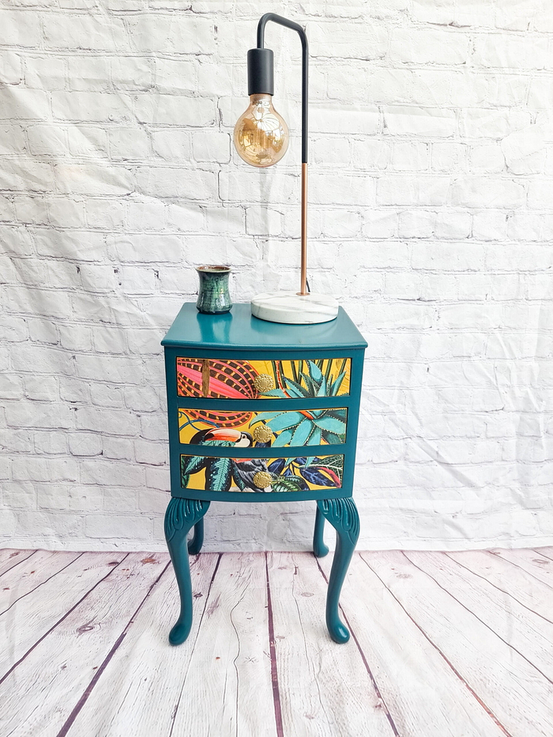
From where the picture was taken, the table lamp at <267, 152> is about 1.27m away.
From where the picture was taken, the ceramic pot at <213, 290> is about 1.38m away.
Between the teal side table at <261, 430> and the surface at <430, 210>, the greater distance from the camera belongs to the surface at <430, 210>.
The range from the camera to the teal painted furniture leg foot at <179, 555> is 1.33m.
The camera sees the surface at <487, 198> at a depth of 1.54m.
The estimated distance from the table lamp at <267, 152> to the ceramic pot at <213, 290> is 0.28m.
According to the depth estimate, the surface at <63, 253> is 1.53m from the camera.
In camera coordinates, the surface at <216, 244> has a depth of 1.54m.
